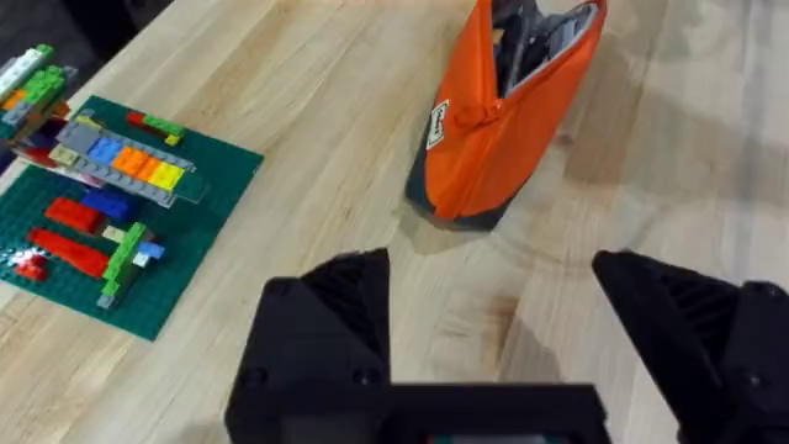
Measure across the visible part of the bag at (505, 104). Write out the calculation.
Actual size: about 9.5 cm
Opposite edges: (443, 78), (558, 127)
Size in the image = sqrt((558 - 443)^2 + (127 - 78)^2) = 125 px
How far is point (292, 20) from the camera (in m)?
0.440
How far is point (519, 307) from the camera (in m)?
0.329
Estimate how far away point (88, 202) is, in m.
0.310
